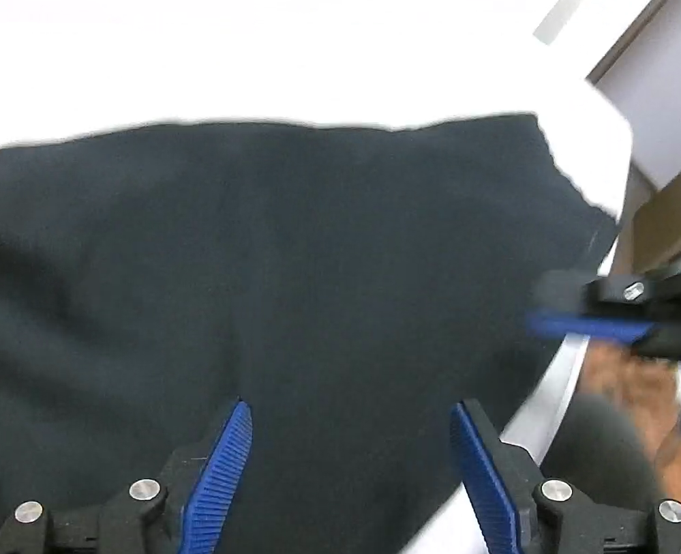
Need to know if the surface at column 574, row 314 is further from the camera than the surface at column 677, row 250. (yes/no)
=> no
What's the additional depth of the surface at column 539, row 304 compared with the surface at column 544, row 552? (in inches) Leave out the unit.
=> 4.9
